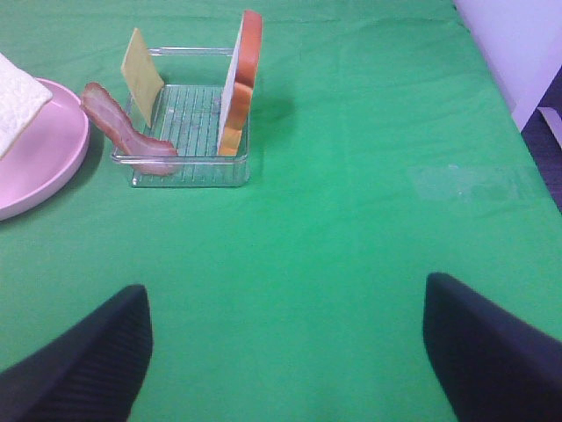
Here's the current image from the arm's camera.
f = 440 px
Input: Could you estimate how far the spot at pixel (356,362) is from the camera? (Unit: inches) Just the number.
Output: 13.9
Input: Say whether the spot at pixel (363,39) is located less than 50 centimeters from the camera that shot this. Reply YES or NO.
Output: NO
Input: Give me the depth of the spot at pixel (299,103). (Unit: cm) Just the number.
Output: 55.5
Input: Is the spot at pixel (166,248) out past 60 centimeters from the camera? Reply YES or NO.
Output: NO
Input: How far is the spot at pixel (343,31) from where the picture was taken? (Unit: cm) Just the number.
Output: 66.5
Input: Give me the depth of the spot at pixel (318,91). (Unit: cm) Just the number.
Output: 57.0
